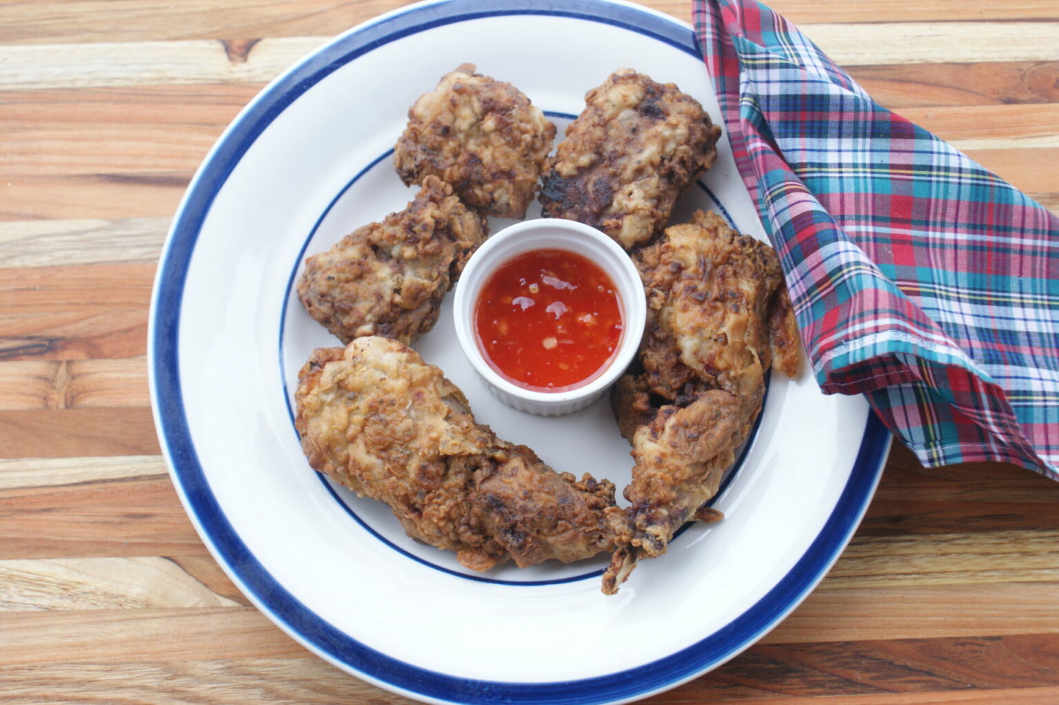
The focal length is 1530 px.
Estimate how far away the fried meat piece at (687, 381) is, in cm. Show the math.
Edge pixels: (671, 226), (610, 595)
True span ≈ 13.5 cm
Span in the image = √((671 - 610)² + (595 - 226)²) = 374 px
Depth = focal length · true span / span in the image = 1530 · 13.5 / 374 = 55.2 cm
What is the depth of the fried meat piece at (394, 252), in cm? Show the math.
Edge pixels: (322, 326), (482, 216)
True span ≈ 7.3 cm
Span in the image = √((482 - 322)² + (326 - 216)²) = 194 px
Depth = focal length · true span / span in the image = 1530 · 7.3 / 194 = 57.6 cm
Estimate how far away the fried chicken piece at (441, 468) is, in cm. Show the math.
Edge pixels: (313, 351), (610, 550)
True span ≈ 12.8 cm
Span in the image = √((610 - 313)² + (550 - 351)²) = 358 px
Depth = focal length · true span / span in the image = 1530 · 12.8 / 358 = 54.7 cm
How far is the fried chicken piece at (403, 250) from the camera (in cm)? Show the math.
Edge pixels: (323, 326), (482, 216)
True span ≈ 7.2 cm
Span in the image = √((482 - 323)² + (326 - 216)²) = 193 px
Depth = focal length · true span / span in the image = 1530 · 7.2 / 193 = 57.1 cm
